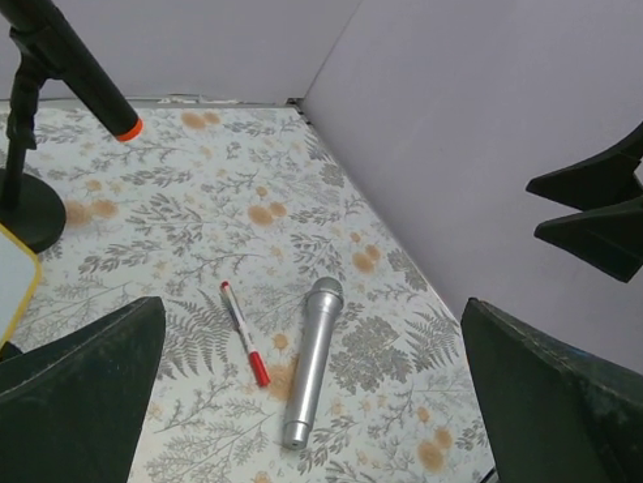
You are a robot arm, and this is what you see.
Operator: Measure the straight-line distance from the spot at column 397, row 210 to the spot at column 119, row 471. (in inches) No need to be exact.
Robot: 34 inches
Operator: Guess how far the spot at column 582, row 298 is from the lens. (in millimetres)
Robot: 767 millimetres
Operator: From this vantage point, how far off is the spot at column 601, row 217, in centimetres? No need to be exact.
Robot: 40 centimetres
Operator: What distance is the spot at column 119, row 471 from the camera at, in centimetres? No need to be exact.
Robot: 12 centimetres
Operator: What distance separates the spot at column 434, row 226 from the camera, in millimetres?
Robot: 912 millimetres
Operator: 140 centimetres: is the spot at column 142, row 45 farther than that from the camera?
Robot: Nope
